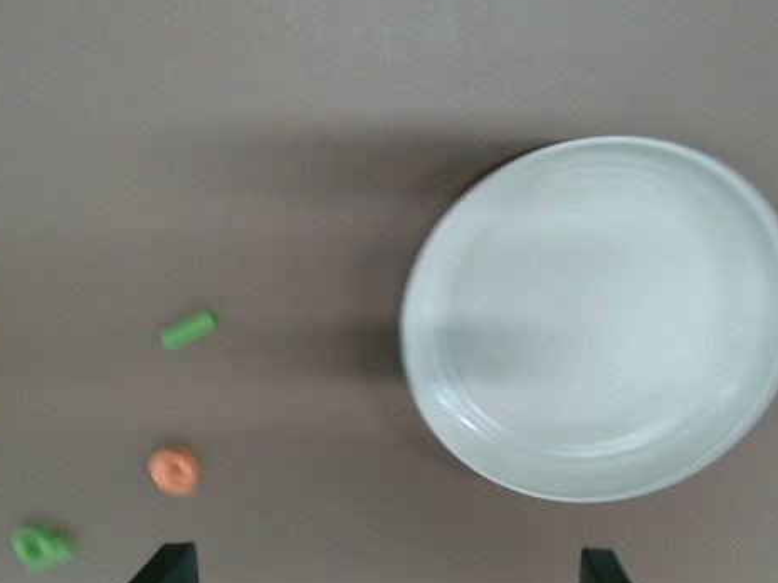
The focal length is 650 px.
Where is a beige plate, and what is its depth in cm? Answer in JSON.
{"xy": [602, 318], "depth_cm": 34.7}
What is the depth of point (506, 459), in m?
0.365
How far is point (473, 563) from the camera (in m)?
0.410
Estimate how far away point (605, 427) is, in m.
0.368
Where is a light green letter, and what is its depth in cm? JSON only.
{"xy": [42, 548], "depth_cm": 40.1}
